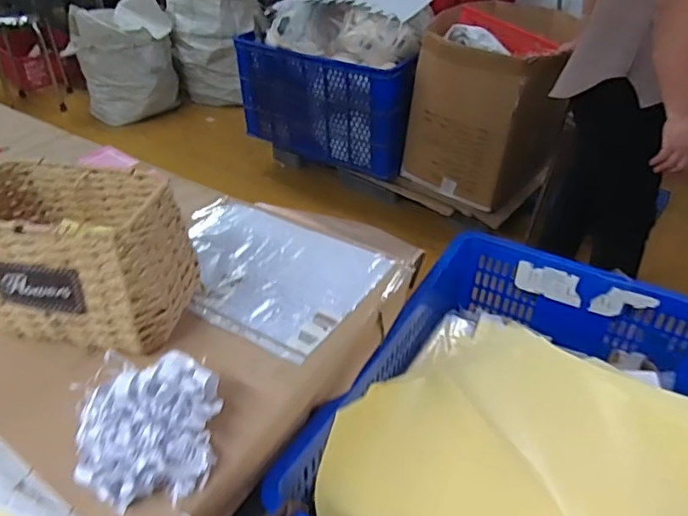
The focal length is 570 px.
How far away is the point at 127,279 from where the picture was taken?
22.76 inches

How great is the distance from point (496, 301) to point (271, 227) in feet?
1.377

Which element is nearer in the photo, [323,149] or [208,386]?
[208,386]

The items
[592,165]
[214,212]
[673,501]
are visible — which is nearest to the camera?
[673,501]

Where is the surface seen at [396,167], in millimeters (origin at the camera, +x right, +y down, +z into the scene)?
(181, -316, 2010)

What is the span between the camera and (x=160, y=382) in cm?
53.0

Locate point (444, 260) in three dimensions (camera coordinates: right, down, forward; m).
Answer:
(0.158, 0.003, 0.911)

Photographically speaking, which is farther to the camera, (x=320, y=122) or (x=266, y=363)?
(x=320, y=122)

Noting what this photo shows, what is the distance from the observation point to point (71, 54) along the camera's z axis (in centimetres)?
238.3

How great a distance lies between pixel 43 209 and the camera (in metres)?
0.715

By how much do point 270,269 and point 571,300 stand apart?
0.496 metres

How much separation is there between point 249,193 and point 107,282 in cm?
186.3

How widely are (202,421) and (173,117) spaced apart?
2357 millimetres

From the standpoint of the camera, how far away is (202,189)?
915 millimetres

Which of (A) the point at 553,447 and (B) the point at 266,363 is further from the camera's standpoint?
(A) the point at 553,447

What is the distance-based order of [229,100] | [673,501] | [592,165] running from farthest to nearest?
1. [229,100]
2. [592,165]
3. [673,501]

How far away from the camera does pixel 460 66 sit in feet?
5.615

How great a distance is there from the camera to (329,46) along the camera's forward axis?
196.8 cm

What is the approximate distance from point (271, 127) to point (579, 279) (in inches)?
62.02

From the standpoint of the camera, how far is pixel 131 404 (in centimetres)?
53.1

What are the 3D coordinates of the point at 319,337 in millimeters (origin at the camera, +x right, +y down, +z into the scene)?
(-29, 94, 674)

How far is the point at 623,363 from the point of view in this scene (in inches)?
35.72

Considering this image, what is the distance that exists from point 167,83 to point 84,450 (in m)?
2.284
